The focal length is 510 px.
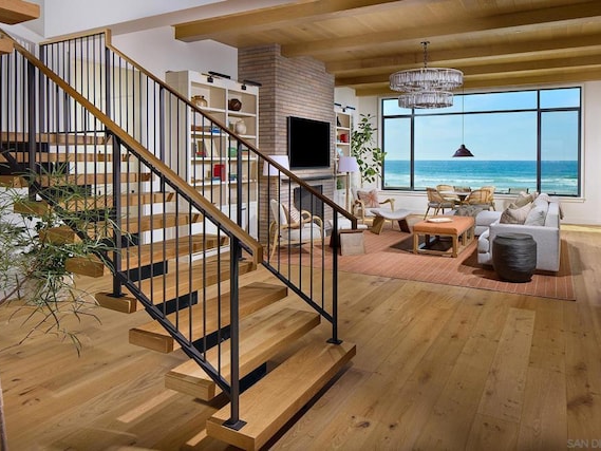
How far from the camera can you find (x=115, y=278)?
2842 mm

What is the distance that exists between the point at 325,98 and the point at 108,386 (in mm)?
7281

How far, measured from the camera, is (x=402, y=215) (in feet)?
29.4

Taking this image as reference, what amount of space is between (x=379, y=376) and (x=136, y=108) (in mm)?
4918

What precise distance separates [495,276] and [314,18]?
11.7 ft

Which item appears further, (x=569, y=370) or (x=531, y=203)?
(x=531, y=203)

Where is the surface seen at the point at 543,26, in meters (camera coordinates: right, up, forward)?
(2.99, 2.44, 6.26)

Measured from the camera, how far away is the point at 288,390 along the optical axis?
106 inches

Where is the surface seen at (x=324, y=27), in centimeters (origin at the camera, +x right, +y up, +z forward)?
(32, 261, 681)

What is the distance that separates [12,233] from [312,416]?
169 centimetres

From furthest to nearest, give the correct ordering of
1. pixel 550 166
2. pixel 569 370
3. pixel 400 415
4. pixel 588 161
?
pixel 550 166 > pixel 588 161 > pixel 569 370 > pixel 400 415

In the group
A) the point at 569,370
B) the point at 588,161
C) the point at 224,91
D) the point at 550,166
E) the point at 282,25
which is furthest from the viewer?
the point at 550,166

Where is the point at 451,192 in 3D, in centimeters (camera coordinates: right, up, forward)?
(309, 67, 1045)

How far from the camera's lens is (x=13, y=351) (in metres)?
3.65

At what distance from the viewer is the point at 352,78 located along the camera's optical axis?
10.6 meters

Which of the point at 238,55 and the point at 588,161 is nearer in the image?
the point at 238,55

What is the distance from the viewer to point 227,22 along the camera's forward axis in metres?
6.36

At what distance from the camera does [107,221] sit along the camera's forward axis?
99.3 inches

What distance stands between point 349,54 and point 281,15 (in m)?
2.81

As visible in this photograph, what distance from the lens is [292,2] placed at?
5016 millimetres

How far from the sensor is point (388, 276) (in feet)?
19.5

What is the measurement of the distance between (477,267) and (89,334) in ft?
14.9
